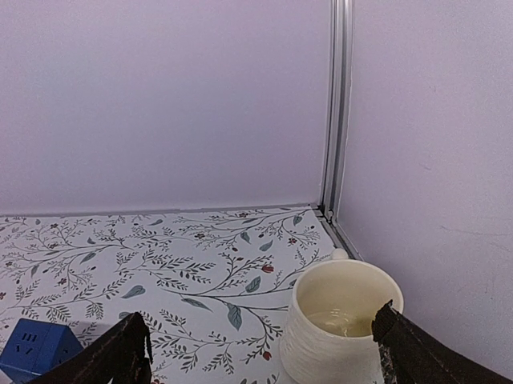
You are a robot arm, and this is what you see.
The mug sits 99 millimeters from the gripper's fingertips.
